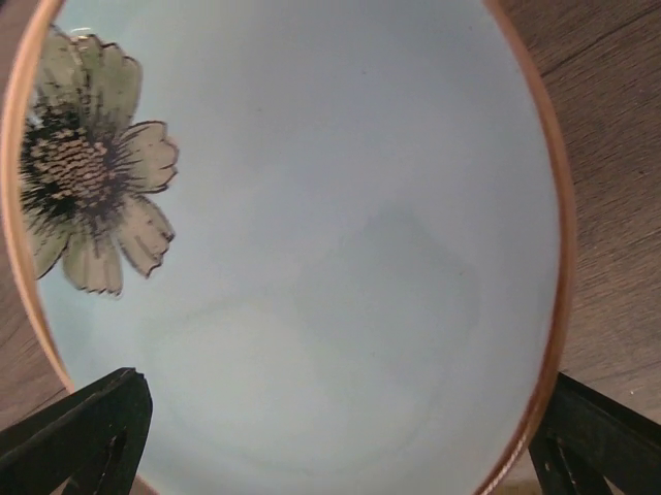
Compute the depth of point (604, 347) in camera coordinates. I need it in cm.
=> 12.9 centimeters
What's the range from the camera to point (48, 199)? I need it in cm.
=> 16.3 centimeters
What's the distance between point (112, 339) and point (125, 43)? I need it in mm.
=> 117 millimeters
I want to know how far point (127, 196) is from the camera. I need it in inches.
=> 6.3 inches
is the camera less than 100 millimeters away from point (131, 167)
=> nope
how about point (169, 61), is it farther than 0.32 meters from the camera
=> nope
